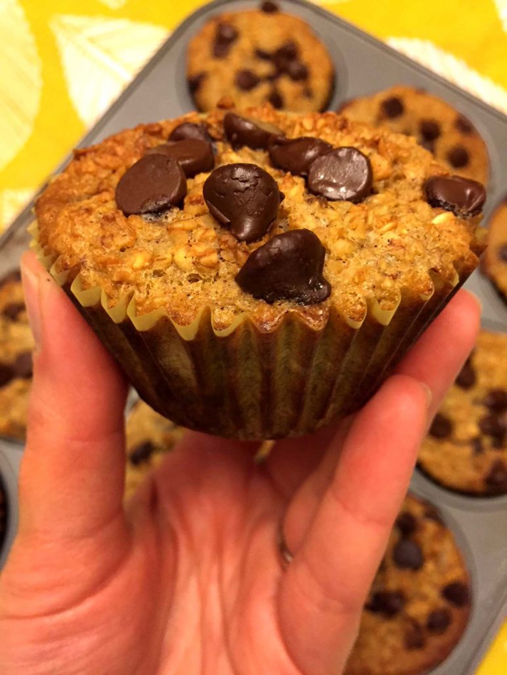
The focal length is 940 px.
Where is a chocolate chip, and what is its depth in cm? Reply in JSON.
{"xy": [286, 269], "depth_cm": 14.0}
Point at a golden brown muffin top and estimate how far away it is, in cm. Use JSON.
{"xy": [214, 254], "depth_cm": 14.7}
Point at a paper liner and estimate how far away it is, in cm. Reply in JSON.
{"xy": [256, 358], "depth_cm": 15.2}
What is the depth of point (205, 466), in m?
0.21
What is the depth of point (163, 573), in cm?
19.7
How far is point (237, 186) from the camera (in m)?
0.14
